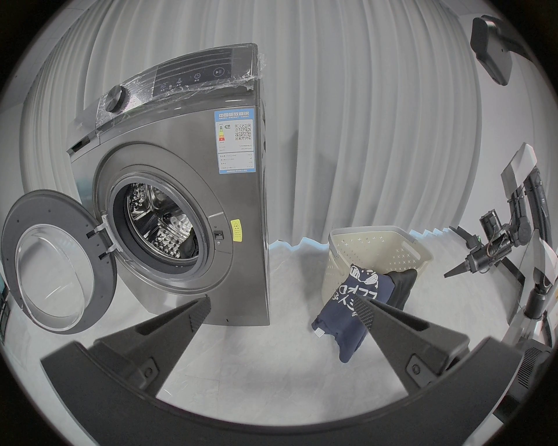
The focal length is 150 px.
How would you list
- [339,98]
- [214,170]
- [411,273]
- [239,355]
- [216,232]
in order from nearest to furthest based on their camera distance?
[214,170]
[216,232]
[411,273]
[239,355]
[339,98]

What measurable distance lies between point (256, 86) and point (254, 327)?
74.7cm

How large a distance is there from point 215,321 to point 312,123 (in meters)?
1.040

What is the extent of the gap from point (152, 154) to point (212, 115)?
0.149m

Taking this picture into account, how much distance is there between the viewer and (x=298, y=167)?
762 mm

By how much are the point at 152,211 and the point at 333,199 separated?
3.149ft

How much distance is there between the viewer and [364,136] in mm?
703

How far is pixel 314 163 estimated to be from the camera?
2.742ft

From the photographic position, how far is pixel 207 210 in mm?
294

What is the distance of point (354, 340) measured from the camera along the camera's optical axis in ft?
1.212

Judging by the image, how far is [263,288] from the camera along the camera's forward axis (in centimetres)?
40.7

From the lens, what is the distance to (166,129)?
7.96 inches

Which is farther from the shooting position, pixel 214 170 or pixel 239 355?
pixel 239 355

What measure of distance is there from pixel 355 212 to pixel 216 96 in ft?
3.074

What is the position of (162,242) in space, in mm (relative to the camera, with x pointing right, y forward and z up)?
(-532, 583, -91)

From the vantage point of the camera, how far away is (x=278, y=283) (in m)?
0.762

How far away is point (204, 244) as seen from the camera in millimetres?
329

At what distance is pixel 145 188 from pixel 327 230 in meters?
1.039

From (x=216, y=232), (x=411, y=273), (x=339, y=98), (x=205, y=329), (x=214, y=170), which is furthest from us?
(x=339, y=98)

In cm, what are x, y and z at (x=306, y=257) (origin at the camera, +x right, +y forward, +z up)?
(17.5, 94.1, -22.6)

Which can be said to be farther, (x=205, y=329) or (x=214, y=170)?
(x=205, y=329)

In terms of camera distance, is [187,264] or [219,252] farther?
[187,264]

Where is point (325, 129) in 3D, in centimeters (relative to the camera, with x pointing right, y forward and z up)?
(25.0, 71.8, 50.6)
